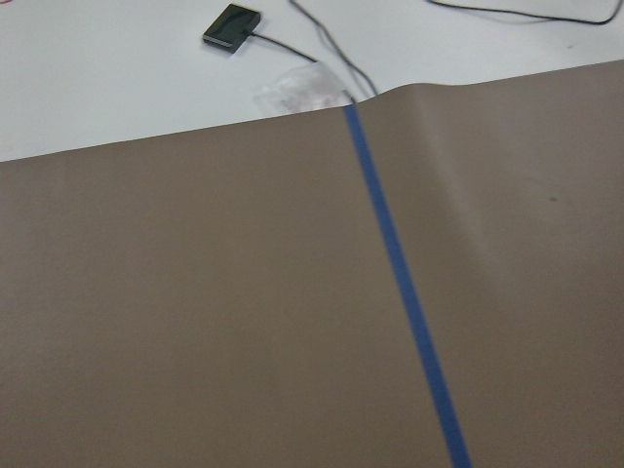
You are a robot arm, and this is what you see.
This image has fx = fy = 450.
<question>What distance is the point at (442, 167) from the camera at? A rough figure will do.</question>
<answer>34 cm</answer>
<question>From the camera, how far is the point at (107, 375)? A rough figure will do.</question>
<answer>28 cm</answer>
<question>In this picture, how far from the camera is the point at (531, 423)? A rough figure will do.</question>
<answer>26 cm</answer>
<question>closer one? the point at (186, 14) / the point at (123, 365)</question>
<answer>The point at (123, 365)</answer>
